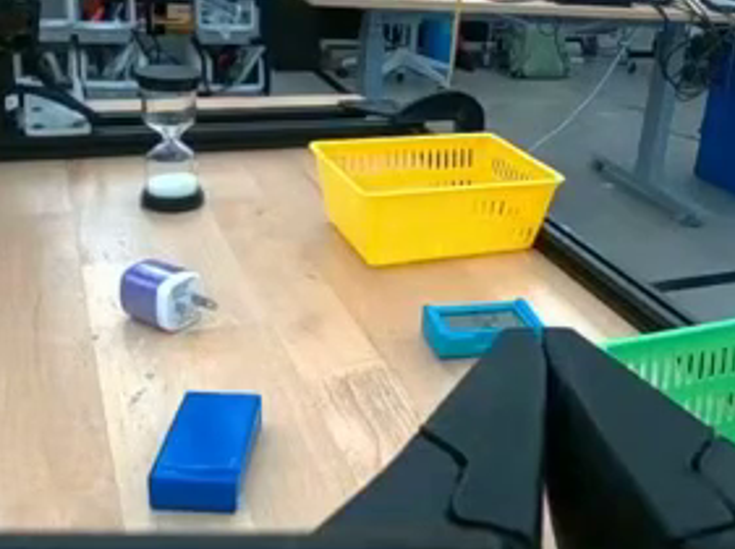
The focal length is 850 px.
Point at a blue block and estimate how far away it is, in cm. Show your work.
Position in the image: (202, 458)
Opposite edges: (166, 441), (247, 463)
Size in the image = sqrt((247 - 166)^2 + (463 - 441)^2) = 84 px
True size ≈ 3.6 cm
Distance from the camera = focal length * true size / size in the image = 850 * 3.6 / 84 = 36.4 cm
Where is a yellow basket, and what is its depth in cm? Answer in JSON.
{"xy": [430, 197], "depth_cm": 55.1}
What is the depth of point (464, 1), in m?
2.25
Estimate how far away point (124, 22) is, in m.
2.19
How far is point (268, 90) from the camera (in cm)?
235.5
